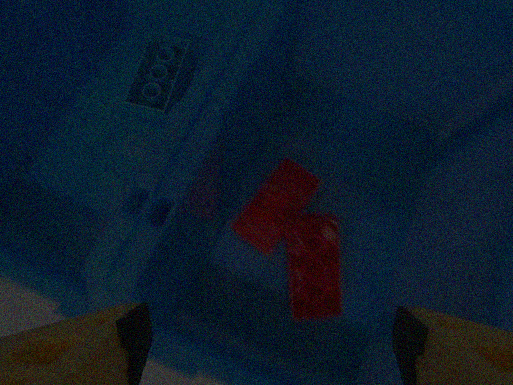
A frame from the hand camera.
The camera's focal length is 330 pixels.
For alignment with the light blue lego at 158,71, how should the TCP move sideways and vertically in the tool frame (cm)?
8.6 centimeters left; 4.9 centimeters up
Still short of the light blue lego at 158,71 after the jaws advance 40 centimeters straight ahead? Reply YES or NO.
NO
